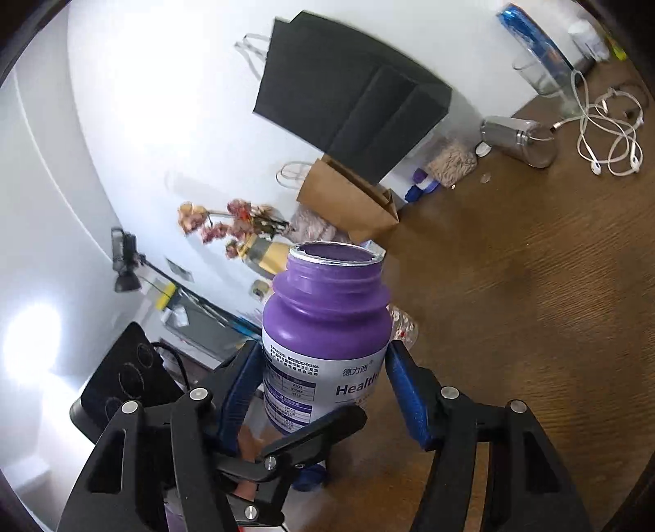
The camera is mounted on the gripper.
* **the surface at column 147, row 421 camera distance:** 61 millimetres.
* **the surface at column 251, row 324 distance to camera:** 2658 millimetres.
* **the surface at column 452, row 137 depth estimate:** 374 millimetres.
